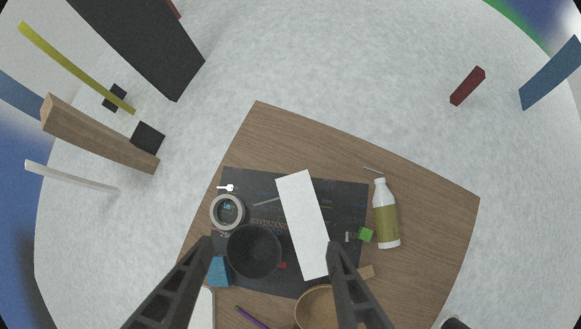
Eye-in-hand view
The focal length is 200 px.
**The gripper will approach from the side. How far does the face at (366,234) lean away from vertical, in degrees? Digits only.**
90

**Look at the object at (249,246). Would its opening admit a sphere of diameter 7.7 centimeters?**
Yes.

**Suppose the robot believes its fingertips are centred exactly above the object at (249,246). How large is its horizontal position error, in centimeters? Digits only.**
13.4

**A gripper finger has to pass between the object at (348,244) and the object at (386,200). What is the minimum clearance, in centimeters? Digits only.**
7.0

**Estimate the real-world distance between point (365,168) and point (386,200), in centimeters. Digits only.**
11.2

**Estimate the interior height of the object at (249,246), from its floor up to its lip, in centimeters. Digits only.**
7.0

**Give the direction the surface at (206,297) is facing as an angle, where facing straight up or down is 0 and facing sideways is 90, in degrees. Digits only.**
0

